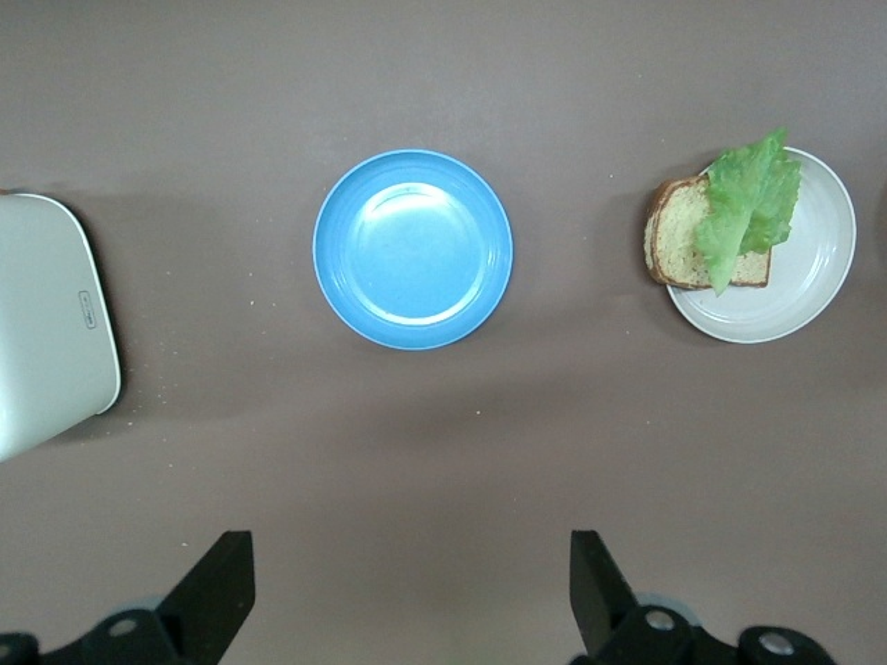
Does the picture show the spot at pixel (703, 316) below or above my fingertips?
Above
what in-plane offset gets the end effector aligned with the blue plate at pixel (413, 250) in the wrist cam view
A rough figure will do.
Left: 26mm, up: 119mm
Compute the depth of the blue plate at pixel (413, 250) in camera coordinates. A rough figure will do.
553mm
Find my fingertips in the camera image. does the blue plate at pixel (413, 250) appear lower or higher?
Higher
